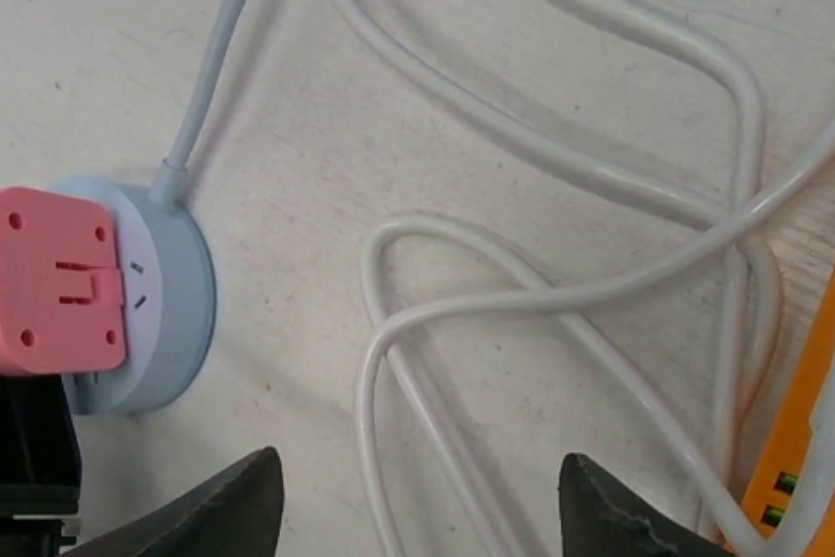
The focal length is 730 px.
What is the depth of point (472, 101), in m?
0.248
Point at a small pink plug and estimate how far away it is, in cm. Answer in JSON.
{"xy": [41, 274], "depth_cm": 25.6}
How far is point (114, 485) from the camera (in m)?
0.344
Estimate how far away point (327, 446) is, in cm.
28.6
